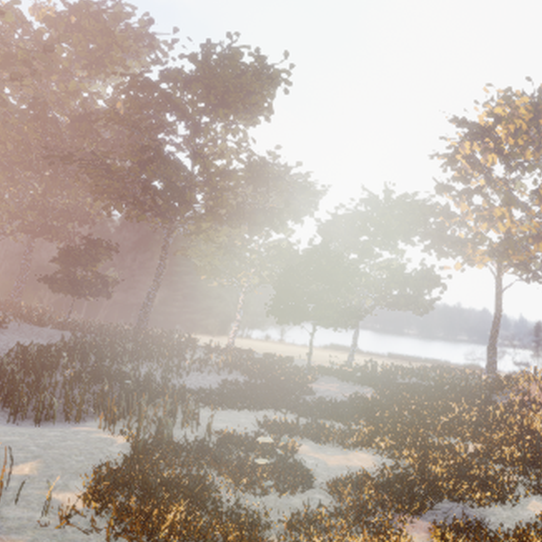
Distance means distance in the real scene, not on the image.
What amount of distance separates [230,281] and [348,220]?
59.8ft

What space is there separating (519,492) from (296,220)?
4655 cm

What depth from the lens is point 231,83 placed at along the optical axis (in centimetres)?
4347

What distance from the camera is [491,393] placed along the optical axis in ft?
123

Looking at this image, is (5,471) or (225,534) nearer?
(225,534)

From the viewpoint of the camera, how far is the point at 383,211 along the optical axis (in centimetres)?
5541

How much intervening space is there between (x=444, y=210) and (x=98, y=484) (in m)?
44.0

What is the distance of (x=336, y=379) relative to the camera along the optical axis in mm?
39637

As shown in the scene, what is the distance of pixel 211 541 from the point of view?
11.6 m

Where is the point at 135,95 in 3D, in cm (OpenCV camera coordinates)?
(-1121, -1506, 4542)

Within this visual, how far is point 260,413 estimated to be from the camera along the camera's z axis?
25148 mm

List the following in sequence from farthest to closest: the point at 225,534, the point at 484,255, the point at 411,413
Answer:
the point at 484,255
the point at 411,413
the point at 225,534

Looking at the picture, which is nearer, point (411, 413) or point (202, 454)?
point (202, 454)

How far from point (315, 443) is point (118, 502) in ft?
29.3

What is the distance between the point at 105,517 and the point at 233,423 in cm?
1015

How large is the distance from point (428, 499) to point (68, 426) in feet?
40.3

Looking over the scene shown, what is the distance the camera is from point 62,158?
1755 inches

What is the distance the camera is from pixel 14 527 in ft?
39.2

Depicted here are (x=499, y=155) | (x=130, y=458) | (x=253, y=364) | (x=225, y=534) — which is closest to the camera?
(x=225, y=534)

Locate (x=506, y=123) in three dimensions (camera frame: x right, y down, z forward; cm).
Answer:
(2540, -1574, 5240)

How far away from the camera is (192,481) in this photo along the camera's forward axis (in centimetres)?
1471

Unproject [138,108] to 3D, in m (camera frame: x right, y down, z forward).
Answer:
(-11.48, -14.69, 47.96)

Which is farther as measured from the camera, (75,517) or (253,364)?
(253,364)
